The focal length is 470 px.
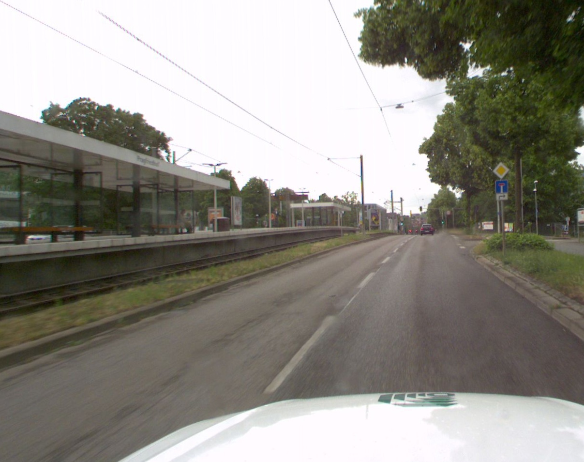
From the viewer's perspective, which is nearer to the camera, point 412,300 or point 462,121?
point 412,300

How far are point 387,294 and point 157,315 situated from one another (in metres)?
4.06

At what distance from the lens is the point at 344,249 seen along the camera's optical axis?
25720mm

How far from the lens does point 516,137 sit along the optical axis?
49.6 ft

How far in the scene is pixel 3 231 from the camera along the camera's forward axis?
606 inches

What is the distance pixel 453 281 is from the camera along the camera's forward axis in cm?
1065

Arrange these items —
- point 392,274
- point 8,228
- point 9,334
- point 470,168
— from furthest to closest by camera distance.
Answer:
point 470,168
point 8,228
point 392,274
point 9,334

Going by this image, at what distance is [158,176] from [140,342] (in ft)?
46.2

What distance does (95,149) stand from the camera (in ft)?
50.7

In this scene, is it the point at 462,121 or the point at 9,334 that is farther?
the point at 462,121

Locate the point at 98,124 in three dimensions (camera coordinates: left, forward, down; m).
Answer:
(19.49, 56.97, -11.43)

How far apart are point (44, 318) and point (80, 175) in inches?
460

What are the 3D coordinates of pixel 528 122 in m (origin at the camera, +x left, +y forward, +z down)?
(-7.68, 13.82, -3.47)

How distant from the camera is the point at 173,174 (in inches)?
787

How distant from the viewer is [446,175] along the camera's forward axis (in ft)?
118

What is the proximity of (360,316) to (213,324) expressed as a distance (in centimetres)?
219

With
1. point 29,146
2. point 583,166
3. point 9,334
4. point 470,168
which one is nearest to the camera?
point 9,334

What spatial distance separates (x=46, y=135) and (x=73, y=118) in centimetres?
4628

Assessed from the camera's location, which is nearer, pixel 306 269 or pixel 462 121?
pixel 306 269

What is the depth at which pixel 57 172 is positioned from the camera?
60.2 feet

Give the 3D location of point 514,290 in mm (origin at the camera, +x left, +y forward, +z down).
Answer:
(-4527, 8812, 1222)

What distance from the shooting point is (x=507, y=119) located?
1416cm

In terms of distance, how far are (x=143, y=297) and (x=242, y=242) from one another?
18.6 metres
